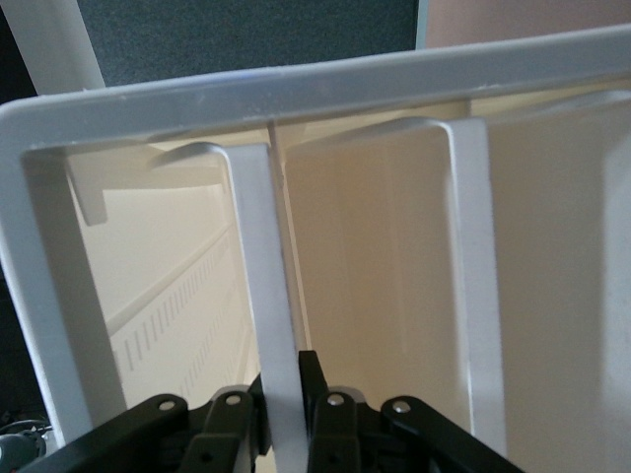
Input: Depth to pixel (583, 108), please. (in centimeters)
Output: Somewhere near 12.9 centimetres.
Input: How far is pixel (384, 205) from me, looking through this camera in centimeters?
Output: 23.6 centimetres from the camera.
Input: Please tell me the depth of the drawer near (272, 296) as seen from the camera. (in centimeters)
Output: About 11.2 centimetres from the camera.
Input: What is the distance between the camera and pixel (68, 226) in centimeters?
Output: Close to 11.5 centimetres.
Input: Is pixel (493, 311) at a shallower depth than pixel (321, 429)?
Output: No.
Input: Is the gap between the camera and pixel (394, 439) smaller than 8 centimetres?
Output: No.
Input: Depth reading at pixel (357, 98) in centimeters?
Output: Close to 10.4 centimetres.
